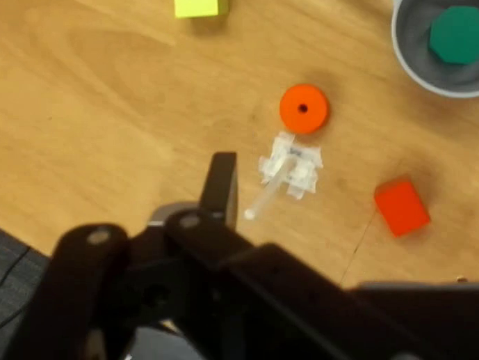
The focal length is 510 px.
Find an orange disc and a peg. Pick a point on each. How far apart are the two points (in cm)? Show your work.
Orange disc: pixel (306, 118), depth ≈ 37.5 cm
Peg: pixel (271, 189), depth ≈ 34.3 cm
Difference across the image ≈ 5.3 cm
Depth difference = 37.5 − 34.3 = 3.2 cm
Total distance = √(difference across the image² + depth difference²) = √(5.3² + 3.2²) = 6.2 cm
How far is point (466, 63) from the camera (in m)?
0.327
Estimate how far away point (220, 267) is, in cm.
9.4
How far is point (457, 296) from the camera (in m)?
0.094
